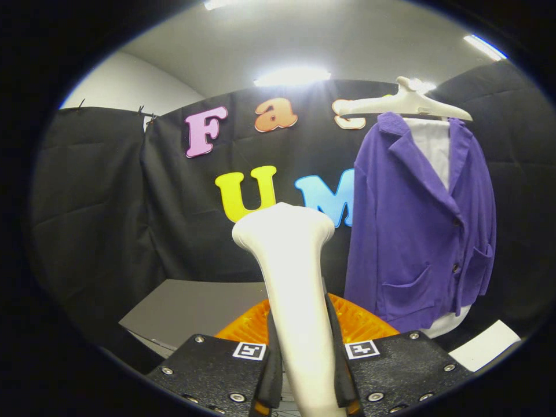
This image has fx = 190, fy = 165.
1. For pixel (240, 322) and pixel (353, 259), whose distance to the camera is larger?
For pixel (240, 322) versus pixel (353, 259), the deeper object is pixel (353, 259).
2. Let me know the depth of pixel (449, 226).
The range from the camera to pixel (449, 226) is 27.6 cm.
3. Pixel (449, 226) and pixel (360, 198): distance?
The distance from pixel (449, 226) to pixel (360, 198) is 21.6 cm.
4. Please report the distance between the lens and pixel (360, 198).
Pixel (360, 198) is at a depth of 35.5 cm.
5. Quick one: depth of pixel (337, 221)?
The distance from the camera to pixel (337, 221) is 88.7 cm.
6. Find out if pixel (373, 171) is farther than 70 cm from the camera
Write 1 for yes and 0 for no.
0
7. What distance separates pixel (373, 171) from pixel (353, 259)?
The estimated distance from pixel (353, 259) to pixel (373, 171) is 22.3 cm.
